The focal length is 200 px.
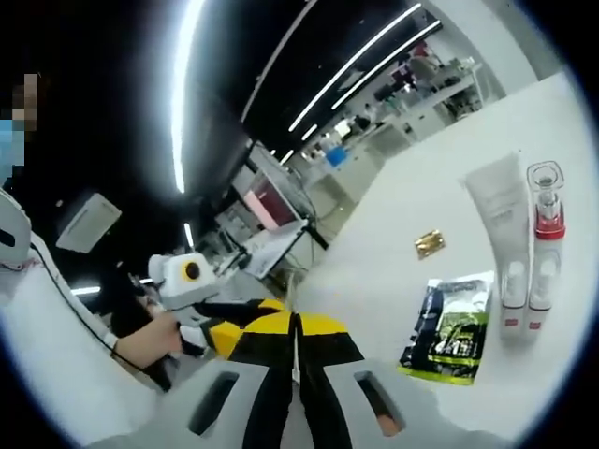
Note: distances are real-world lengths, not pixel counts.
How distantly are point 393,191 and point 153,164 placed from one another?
297.5 centimetres

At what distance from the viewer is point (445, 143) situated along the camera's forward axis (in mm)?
619

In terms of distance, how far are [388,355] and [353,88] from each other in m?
5.171

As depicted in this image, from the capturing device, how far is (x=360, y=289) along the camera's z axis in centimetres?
40.7

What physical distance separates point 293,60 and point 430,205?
373.6 cm

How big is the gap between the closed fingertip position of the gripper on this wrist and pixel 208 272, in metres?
0.172

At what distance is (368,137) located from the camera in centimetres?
189.1

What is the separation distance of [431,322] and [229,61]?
3.073m

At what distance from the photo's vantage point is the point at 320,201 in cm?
367.9

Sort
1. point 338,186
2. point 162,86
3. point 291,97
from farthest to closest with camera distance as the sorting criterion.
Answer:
1. point 291,97
2. point 338,186
3. point 162,86

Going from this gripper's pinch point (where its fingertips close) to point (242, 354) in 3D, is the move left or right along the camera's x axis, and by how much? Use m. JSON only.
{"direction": "left", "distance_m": 0.032}

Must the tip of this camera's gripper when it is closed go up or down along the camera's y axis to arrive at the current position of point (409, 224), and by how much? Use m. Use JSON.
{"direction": "up", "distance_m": 0.059}

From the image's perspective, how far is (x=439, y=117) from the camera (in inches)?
58.97

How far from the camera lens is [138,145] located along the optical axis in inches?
68.79

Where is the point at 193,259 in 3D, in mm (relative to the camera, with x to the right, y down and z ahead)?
(-133, 44, 228)

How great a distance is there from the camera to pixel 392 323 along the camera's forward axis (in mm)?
268

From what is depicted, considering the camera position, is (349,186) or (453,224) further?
(349,186)

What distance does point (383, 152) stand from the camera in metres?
1.900

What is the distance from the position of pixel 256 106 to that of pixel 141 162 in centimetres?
248.6

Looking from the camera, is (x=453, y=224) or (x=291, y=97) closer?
(x=453, y=224)

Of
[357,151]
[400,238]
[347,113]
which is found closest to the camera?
[400,238]

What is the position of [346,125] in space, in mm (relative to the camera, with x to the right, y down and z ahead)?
(1259, -2498, 4408)

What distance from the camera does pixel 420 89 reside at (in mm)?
2677

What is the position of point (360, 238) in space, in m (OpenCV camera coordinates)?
(0.202, 0.043, 0.601)

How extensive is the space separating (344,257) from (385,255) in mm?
160

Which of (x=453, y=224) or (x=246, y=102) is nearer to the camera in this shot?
(x=453, y=224)

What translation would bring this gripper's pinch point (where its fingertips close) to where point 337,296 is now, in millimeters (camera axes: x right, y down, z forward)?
(87, 116, 320)
